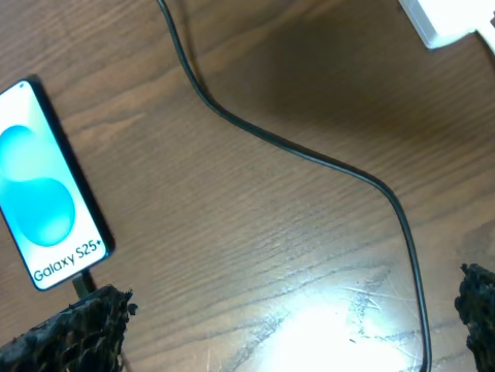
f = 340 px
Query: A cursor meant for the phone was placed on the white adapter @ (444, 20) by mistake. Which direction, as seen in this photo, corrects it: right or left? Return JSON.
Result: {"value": "left"}
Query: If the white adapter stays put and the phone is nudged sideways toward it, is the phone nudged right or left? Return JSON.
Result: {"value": "right"}
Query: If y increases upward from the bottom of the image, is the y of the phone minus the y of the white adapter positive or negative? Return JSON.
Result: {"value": "negative"}
